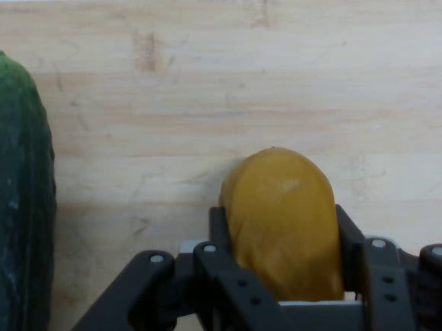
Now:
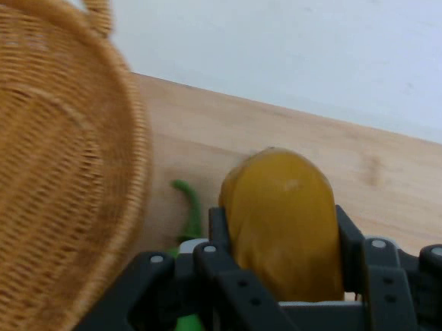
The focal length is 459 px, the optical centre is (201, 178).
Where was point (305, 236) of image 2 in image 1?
moved
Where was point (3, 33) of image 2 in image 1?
out of view
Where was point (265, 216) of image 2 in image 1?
moved
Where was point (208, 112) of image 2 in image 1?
out of view
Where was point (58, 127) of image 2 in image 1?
out of view
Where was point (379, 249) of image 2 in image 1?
on the gripper
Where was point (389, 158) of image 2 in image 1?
[168, 31]
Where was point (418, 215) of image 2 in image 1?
[213, 93]
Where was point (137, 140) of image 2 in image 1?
out of view
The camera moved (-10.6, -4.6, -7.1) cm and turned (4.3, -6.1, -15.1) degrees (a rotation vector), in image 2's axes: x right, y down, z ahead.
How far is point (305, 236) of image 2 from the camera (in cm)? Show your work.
Same point in image 1: it moved, so can't triangulate
Depth by eye ≈ 16.0 cm
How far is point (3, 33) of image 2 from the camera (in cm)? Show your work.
Same point in image 1: out of view, so can't triangulate
Depth by eye ≈ 34.6 cm
